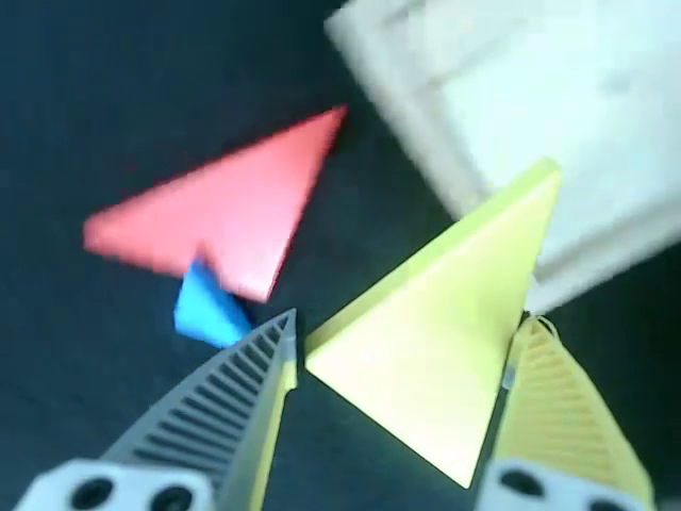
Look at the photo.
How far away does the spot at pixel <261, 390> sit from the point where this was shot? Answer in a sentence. Seen from the camera, the spot at pixel <261, 390> lies at a depth of 71 mm.
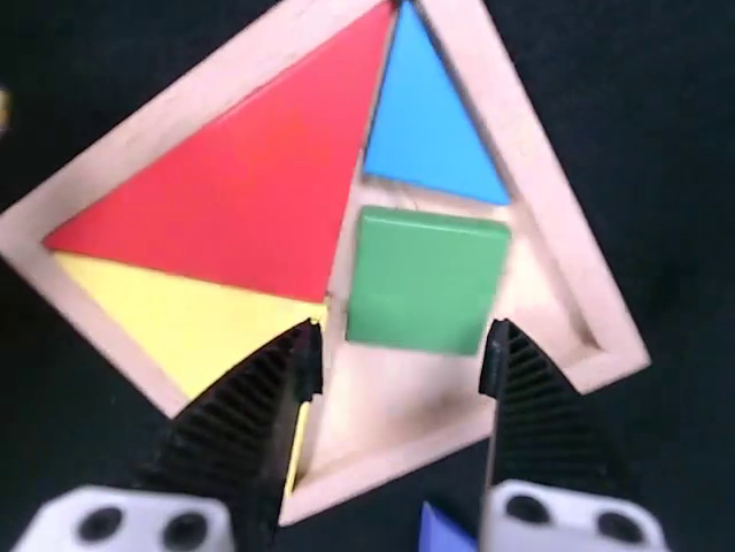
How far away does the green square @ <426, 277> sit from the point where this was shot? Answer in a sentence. Seen from the camera, the green square @ <426, 277> lies at a depth of 138 mm.
